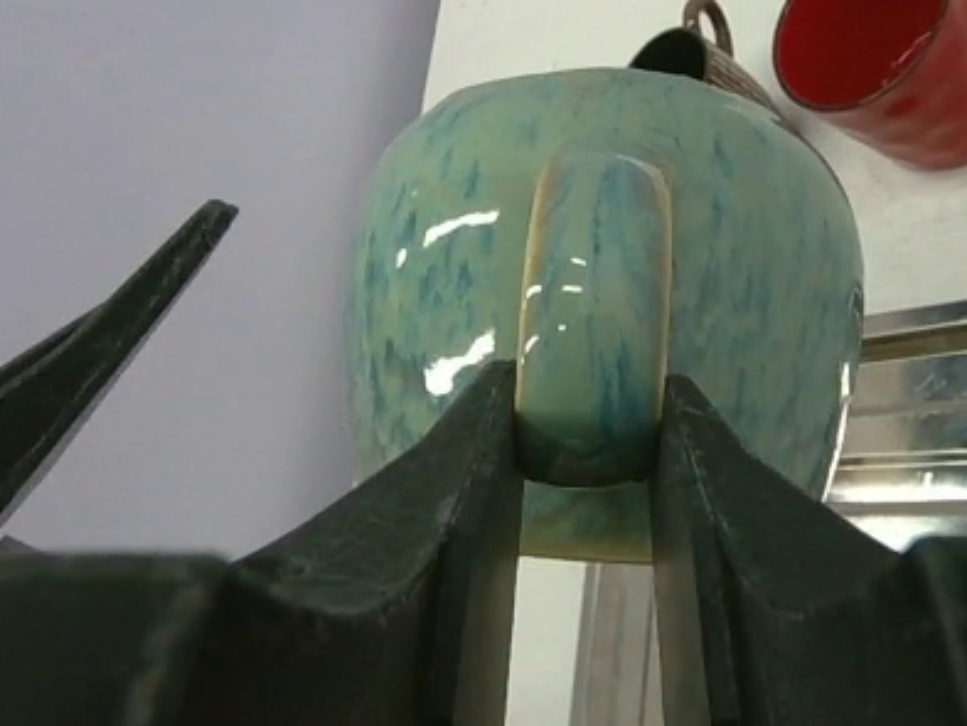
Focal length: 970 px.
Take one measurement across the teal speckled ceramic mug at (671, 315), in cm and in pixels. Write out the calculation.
Physical span ≈ 9.0 cm
Opposite edges: (348, 315), (859, 315)
Span in pixels = 859 - 348 = 511 px
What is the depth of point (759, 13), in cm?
58.4
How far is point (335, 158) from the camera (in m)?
0.867
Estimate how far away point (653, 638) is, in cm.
49.6
